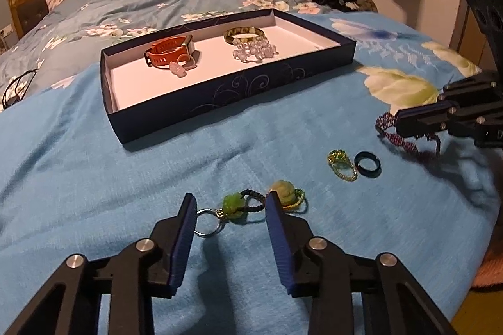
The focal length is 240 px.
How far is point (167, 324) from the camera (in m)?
0.093
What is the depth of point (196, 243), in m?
0.129
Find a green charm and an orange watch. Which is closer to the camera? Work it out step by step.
Green charm: pixel (232, 202), depth ~ 13.9 cm
Orange watch: pixel (173, 52), depth ~ 27.6 cm
Depths: 13.9 < 27.6
Answer: green charm
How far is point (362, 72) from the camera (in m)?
0.265
